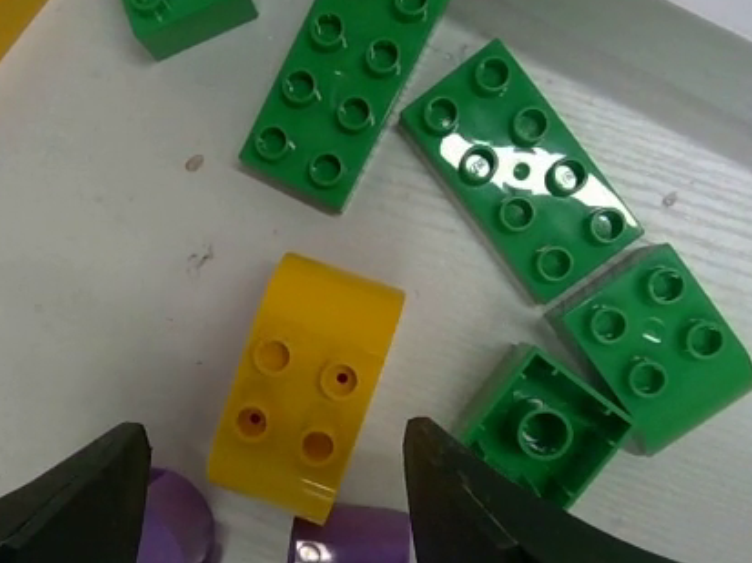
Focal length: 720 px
Query: If this image loads line by line from the top down, which of the purple brick @ <352, 560> or the small green brick @ <485, 128> appears on screen first? Answer in JSON.
Result: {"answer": "the small green brick"}
Query: If a card slides sideways across the lens and the purple brick @ <352, 560> is still visible after the small green brick @ <485, 128> is hidden, which side did the card come from, left or right? Answer in JSON.
Result: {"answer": "right"}
Query: With x increasing to the right across the image, is the x-coordinate of the purple brick @ <352, 560> less than that of the small green brick @ <485, 128>? Answer in JSON.
Result: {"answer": "yes"}
